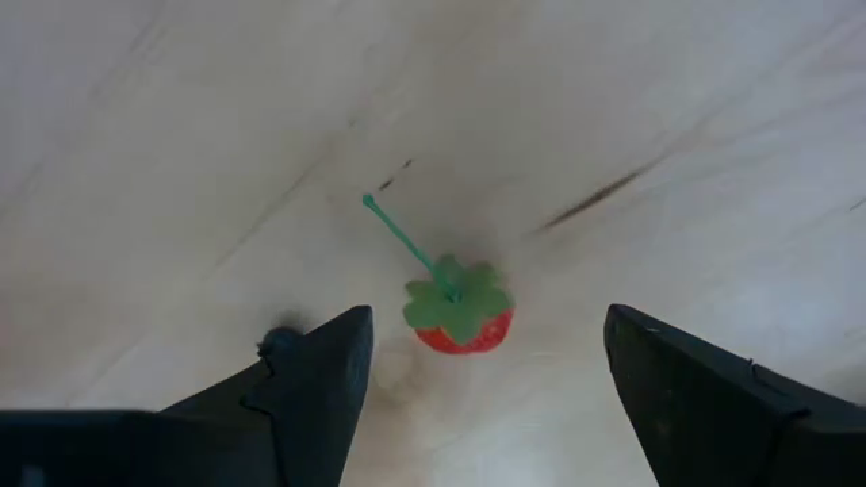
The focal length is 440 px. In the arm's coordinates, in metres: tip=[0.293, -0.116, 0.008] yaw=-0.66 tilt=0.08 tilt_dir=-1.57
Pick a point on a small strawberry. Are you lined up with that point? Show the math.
Small strawberry: at (460, 314)
Going straight down, the gripper lands at: (477, 324)
Gap right in the picture ≈ -0.004 m
Gap up in the picture ≈ 0.004 m
Picture right, in the arm's axes = (cos(yaw), sin(yaw)) = (cos(-0.66), sin(-0.66)) = (0.790, -0.613)
Picture up, in the arm's axes = (-sin(yaw), cos(yaw)) = (0.613, 0.790)
Move = gap right * picture right + gap up * picture up = -0.004 * (0.790, -0.613) + 0.004 * (0.613, 0.790) = (-0.001, 0.006) m
New position = tip + move = (0.293, -0.116) + (-0.001, 0.006) = (0.292, -0.110) m
Length of the move = sqrt((-0.001)^2 + 0.006^2) = 0.006 m
Lined up (within 0.02 m)? 0.006 < 0.02, so yes
